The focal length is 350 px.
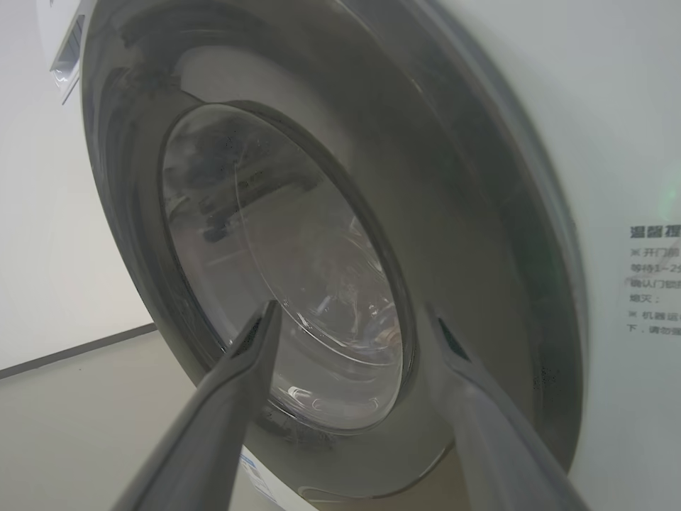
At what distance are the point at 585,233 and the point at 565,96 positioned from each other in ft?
0.170

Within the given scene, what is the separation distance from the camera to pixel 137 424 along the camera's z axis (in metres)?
0.887

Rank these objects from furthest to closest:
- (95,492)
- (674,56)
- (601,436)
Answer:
(95,492) → (601,436) → (674,56)

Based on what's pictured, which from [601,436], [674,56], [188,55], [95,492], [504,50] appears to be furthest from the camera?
[95,492]

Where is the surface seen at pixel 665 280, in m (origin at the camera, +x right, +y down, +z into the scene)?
(0.117, 0.009, 0.122)

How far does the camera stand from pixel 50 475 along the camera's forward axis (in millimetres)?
784

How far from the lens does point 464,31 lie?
130mm

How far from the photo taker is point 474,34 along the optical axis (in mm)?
130

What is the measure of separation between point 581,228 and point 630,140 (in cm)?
3.5

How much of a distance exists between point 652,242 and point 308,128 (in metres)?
0.152

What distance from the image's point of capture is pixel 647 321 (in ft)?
0.429

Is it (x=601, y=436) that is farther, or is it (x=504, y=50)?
(x=601, y=436)

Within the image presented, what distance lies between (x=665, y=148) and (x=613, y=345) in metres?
0.080

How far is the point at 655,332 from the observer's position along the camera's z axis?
0.131 metres

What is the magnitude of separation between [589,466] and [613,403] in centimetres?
4.6

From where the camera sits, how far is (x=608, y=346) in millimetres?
144

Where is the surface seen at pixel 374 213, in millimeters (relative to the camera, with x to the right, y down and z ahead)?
(16, -20, 168)

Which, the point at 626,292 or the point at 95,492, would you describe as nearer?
the point at 626,292

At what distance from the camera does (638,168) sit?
0.115 metres

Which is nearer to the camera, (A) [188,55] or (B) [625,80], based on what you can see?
(B) [625,80]

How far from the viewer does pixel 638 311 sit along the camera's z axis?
0.131 metres

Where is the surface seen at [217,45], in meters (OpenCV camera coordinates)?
(-0.067, -0.114, 0.184)
